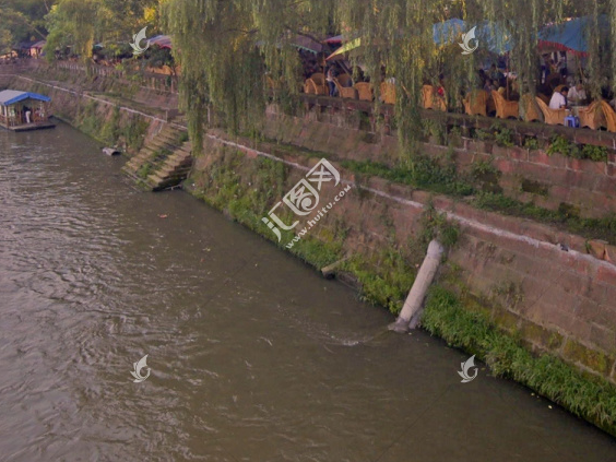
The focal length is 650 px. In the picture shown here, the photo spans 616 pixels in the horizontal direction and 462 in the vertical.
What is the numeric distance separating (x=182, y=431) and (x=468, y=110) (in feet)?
26.2

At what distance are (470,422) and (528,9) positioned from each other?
6512 millimetres

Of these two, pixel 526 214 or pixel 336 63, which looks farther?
pixel 336 63

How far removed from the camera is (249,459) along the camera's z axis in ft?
28.8

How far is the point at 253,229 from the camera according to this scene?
17.2 meters

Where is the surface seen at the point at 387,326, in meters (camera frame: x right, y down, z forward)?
(1.44, 1.72, 11.93)

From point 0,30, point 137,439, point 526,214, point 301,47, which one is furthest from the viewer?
point 0,30

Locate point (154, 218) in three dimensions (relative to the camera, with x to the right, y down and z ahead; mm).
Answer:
(-4421, -354, 18706)

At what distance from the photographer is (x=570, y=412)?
30.1 feet

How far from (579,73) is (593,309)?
4794 millimetres

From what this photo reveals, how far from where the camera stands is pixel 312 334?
11811 mm

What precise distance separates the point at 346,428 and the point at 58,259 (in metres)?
9.35

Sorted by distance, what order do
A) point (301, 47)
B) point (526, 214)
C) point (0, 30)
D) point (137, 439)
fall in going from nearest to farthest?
point (137, 439) → point (526, 214) → point (301, 47) → point (0, 30)

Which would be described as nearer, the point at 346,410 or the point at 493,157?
the point at 346,410

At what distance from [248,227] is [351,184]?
3.99 m

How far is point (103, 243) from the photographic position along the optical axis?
16698 millimetres

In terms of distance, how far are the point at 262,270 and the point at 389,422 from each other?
614cm

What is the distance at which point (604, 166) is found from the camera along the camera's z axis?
10.3 metres

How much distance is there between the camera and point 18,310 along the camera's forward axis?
12975 mm

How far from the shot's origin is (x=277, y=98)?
1830cm

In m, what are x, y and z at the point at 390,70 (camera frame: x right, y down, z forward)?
(1.59, -3.11, 12.45)

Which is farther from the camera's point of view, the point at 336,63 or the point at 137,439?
the point at 336,63

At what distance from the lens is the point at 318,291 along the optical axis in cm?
1356
